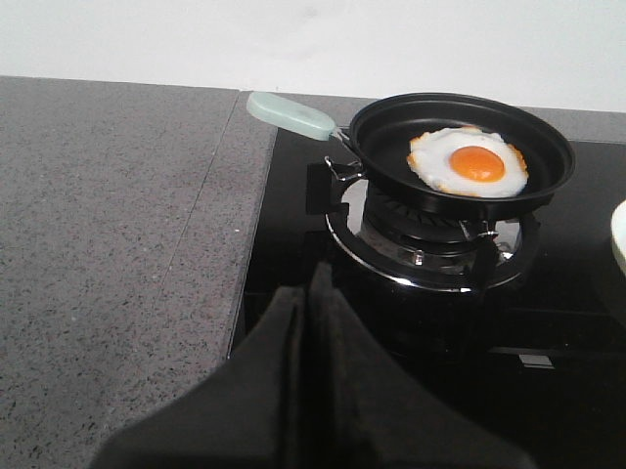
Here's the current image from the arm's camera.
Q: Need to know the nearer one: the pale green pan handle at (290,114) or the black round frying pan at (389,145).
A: pale green pan handle
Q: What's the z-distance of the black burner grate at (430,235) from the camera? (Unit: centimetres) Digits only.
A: 36.4
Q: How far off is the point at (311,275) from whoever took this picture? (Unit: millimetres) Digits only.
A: 341
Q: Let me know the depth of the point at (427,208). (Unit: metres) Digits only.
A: 0.317
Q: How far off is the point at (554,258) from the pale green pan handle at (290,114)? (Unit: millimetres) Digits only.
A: 242
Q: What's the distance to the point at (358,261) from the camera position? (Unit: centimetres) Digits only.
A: 36.8
